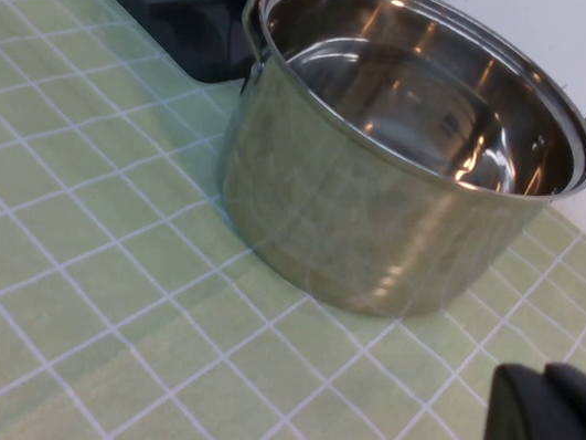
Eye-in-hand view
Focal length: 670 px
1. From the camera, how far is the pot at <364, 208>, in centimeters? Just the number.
37.2
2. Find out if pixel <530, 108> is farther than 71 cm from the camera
No.
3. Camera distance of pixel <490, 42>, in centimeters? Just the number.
49.8
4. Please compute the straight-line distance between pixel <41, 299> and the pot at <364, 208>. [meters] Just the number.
0.179
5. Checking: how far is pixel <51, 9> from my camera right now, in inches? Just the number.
20.1
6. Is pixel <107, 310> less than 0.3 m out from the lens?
No.
